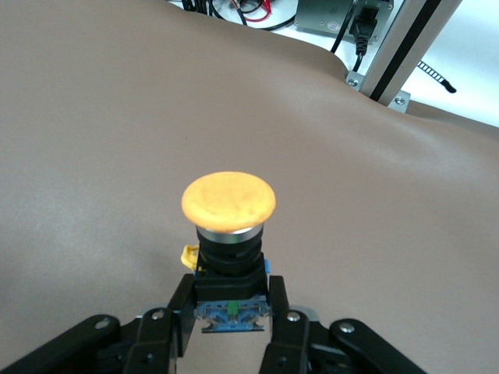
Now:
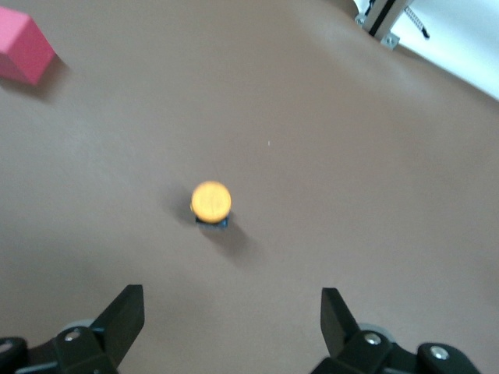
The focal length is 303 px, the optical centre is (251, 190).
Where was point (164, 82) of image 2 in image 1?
[97, 241]
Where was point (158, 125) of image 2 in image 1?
hidden
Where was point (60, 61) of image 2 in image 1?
out of view
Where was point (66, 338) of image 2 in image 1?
on the gripper
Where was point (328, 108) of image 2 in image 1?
[347, 222]
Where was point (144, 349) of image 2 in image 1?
out of view
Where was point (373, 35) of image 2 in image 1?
[377, 99]
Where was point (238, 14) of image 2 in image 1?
[190, 107]
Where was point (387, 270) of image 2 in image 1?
out of view
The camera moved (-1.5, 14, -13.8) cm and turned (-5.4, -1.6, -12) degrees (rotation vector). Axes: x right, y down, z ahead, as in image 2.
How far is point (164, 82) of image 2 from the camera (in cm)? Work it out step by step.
Match in image 1: (97, 241)
Lens distortion: small
Without the rotation = (97, 241) rotated by (5.4, 1.6, 12) degrees = (104, 180)
Shift in y = 180 − 82 = 98 px
Pixels from centre = 180 − 190 = -10 px
Depth = (focal length × move down − pixels from centre × move ahead) / shift = (303 × 14 − (-10) × (-13.8)) / 98 = (4242 − 138) / 98 = 4104 / 98 = 41.9 cm
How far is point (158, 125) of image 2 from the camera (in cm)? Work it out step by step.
Match in image 1: hidden, so can't triangulate
Depth ≈ 39.3 cm
